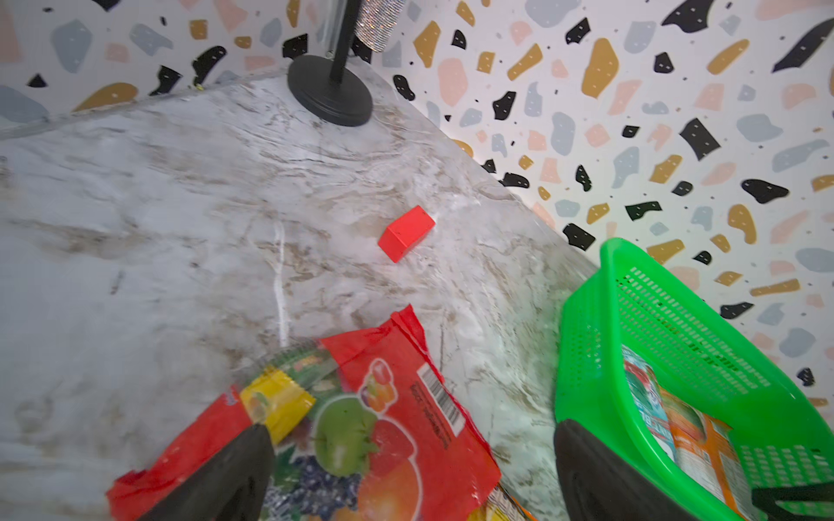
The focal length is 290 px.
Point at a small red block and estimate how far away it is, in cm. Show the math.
Location: (409, 229)
Edges: (384, 251), (426, 213)
Apparent size = √((426 − 384)² + (251 − 213)²) = 57 px
True size ≈ 6.0 cm
Depth = focal length × true size ÷ apparent size = 290 × 6.0 ÷ 57 = 30.5 cm
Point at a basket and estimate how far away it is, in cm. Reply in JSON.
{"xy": [632, 306], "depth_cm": 38.5}
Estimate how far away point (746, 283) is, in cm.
45.4
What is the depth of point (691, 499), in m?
0.193
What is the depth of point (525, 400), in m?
0.288
